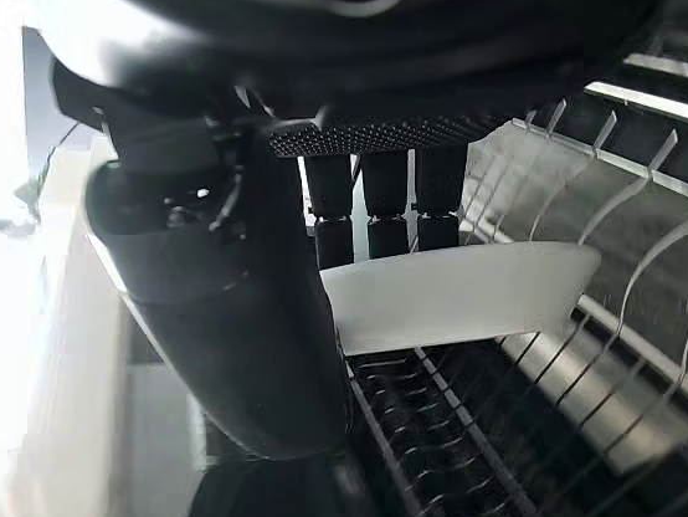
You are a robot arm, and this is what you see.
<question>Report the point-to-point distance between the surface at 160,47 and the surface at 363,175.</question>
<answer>10.2 cm</answer>
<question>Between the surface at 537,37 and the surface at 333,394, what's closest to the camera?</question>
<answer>The surface at 537,37</answer>
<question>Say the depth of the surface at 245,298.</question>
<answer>6.2 cm</answer>
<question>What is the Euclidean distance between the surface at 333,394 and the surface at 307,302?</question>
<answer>2.3 cm</answer>
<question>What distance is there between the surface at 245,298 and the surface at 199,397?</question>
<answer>2.3 cm</answer>
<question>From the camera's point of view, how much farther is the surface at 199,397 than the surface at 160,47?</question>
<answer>2.5 cm</answer>
